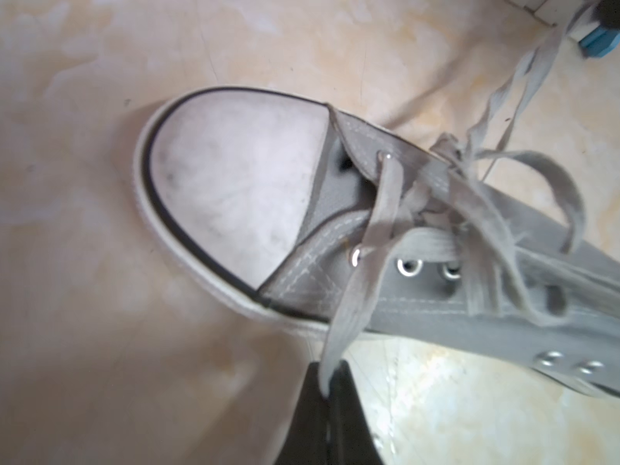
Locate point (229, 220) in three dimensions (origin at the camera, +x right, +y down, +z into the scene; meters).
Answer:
(-0.022, -0.003, 0.075)

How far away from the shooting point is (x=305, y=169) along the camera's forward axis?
82mm

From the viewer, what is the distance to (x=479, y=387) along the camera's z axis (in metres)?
0.124

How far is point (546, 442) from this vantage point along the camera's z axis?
0.414 ft

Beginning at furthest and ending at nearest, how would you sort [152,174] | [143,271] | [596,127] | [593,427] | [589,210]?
[596,127], [589,210], [593,427], [143,271], [152,174]

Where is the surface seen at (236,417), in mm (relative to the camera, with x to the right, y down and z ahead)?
(-27, 65, 100)

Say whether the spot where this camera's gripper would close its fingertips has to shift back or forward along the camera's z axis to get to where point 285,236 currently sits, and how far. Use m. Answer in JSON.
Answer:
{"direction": "back", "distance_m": 0.017}

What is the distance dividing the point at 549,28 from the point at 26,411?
1.248 ft

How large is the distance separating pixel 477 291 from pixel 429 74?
5.62 inches

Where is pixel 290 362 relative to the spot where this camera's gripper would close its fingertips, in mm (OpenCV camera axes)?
(-13, 0, 13)

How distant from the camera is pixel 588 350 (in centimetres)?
8.8

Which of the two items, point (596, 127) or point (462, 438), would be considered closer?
point (462, 438)

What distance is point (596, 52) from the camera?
7.97 inches

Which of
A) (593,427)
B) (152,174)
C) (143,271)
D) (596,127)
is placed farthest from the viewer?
(596,127)

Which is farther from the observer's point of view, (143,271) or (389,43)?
(389,43)

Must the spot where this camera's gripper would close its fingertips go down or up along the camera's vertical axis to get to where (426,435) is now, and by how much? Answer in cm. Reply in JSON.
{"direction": "down", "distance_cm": 3.5}

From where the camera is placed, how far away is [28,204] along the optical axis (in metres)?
0.100

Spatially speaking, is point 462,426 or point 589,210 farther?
point 589,210

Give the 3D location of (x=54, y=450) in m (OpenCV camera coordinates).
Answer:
(-0.080, 0.064, 0.088)

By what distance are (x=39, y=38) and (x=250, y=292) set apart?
5.29 inches

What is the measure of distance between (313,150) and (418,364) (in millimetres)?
103

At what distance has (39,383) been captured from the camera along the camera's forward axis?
0.297 ft

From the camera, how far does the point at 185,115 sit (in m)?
0.077

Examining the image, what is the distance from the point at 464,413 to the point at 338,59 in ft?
0.602

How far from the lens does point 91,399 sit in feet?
0.303

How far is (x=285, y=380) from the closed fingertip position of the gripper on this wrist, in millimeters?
20
